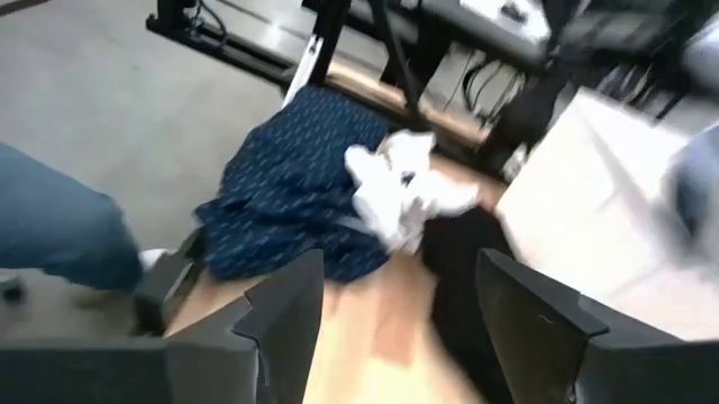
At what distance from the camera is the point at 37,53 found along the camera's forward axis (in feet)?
5.434

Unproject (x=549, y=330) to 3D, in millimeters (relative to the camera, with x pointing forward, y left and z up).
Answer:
(69, -35, -24)

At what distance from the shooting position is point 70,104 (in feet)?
5.011

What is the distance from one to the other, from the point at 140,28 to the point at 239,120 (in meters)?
0.897

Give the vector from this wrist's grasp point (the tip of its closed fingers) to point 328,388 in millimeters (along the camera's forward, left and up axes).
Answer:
(225, 45, -151)

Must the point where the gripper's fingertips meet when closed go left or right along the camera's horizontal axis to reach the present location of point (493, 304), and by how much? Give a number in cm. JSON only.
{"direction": "right", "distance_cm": 2.2}

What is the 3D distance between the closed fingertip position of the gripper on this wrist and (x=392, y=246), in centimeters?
33.5

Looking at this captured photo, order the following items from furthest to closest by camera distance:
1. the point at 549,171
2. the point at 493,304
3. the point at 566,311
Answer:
the point at 549,171
the point at 493,304
the point at 566,311

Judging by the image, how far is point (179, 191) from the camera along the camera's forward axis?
1.444 metres

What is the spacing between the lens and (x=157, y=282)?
287 millimetres

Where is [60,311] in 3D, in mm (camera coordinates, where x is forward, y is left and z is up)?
(1025, 869, -303)

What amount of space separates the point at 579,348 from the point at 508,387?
35.2cm

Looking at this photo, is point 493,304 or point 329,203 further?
point 329,203

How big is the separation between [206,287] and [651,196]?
1.423 ft

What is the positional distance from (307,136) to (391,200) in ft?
0.441

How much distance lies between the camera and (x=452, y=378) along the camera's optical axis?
0.388 metres

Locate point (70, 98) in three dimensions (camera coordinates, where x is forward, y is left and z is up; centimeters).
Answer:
(155.0, 127.1, 45.7)

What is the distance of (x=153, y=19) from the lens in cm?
59.6

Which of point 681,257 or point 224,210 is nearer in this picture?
point 681,257

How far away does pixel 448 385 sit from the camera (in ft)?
1.252

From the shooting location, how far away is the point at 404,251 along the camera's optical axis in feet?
1.590

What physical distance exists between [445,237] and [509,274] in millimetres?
356

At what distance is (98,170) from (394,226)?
141.3cm

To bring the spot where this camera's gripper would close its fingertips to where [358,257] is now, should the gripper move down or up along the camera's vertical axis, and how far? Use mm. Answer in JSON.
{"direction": "down", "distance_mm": 40}

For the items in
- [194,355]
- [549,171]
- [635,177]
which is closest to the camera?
[194,355]

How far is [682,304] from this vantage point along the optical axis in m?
0.317
